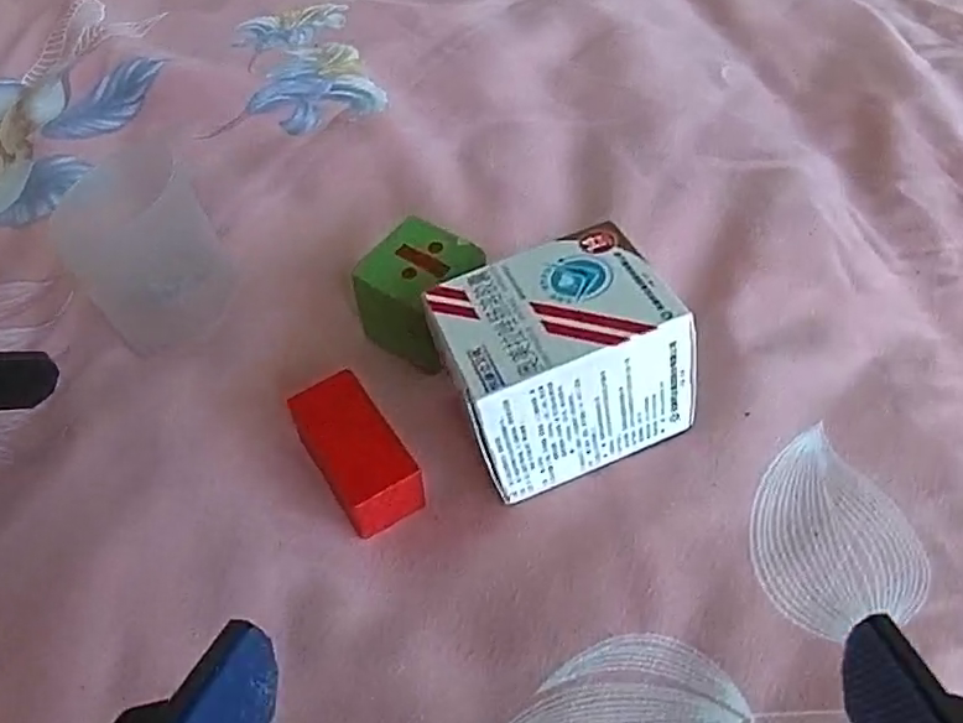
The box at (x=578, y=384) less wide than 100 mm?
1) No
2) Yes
2

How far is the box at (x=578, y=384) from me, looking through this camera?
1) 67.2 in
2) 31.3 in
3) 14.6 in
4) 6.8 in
4

